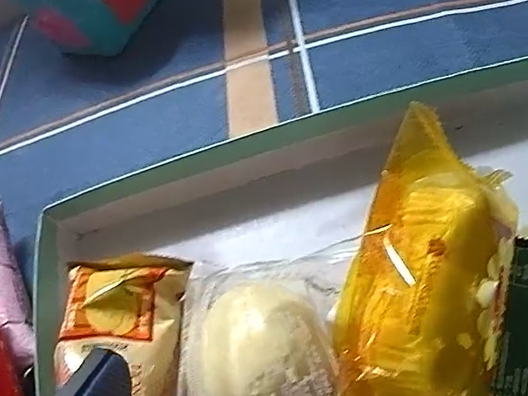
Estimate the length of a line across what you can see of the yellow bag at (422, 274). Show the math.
Real span ≈ 5.3 cm
Edge pixels: (349, 264), (508, 286)
Span in the image = sqrt((508 - 349)^2 + (286 - 264)^2) = 161 px
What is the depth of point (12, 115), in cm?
31.3
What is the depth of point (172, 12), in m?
0.325
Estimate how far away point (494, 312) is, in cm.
15.1
